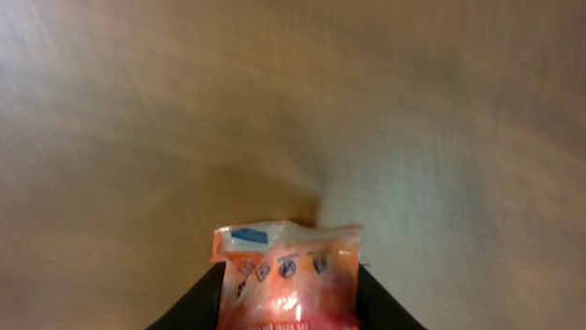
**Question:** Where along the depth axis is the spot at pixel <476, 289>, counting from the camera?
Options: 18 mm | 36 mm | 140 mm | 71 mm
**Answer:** 140 mm

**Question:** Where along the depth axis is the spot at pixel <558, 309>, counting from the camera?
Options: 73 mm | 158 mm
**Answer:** 158 mm

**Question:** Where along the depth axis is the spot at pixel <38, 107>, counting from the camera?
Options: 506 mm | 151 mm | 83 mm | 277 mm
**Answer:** 83 mm

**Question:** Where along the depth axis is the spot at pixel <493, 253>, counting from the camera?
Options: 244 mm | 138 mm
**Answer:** 138 mm

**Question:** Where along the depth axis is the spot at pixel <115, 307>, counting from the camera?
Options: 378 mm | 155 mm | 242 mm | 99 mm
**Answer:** 99 mm

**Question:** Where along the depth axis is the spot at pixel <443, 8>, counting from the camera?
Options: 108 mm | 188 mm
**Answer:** 108 mm

